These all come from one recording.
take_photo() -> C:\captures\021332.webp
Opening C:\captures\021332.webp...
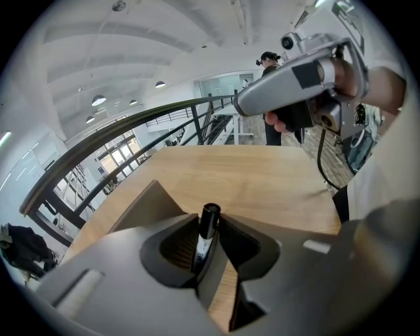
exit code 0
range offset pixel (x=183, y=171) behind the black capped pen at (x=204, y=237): 26 cm
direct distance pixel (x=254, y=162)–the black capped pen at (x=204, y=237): 31 cm
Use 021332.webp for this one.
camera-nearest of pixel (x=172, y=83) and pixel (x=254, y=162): Pixel (x=254, y=162)
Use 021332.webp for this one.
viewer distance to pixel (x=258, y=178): 27 cm
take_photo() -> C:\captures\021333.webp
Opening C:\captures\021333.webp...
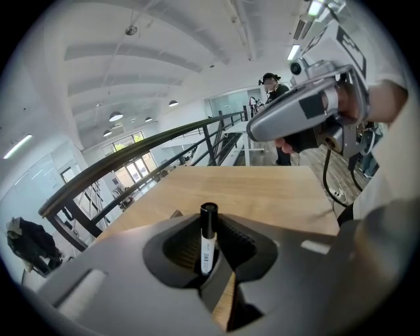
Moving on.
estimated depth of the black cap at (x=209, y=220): 9 cm
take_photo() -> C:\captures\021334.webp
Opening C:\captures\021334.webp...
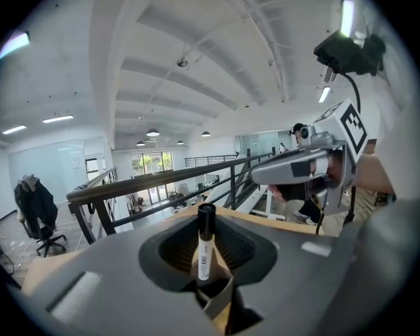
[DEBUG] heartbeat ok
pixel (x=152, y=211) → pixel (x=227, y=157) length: 529 cm
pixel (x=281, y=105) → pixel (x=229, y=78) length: 268 cm
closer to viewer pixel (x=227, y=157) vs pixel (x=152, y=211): Pixel (x=152, y=211)
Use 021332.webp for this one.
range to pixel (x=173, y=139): 675 cm
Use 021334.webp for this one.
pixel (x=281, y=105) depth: 354 cm
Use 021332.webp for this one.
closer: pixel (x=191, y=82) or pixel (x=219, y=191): Pixel (x=219, y=191)
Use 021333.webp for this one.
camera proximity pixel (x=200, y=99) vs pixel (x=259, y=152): Pixel (x=259, y=152)
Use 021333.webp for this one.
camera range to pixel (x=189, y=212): 32 cm
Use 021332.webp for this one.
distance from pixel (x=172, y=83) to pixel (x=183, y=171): 572 cm
